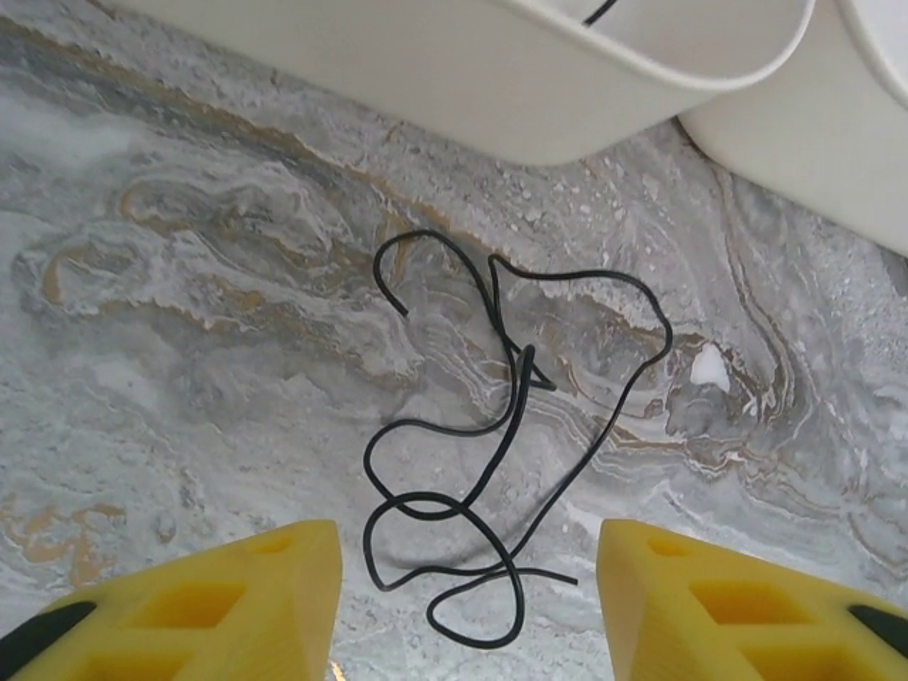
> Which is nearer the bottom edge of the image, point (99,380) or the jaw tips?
the jaw tips
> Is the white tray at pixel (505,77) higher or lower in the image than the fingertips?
higher
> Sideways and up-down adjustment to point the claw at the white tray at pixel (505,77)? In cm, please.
right 0.8 and up 7.2
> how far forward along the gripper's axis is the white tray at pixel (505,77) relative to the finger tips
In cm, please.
7.3
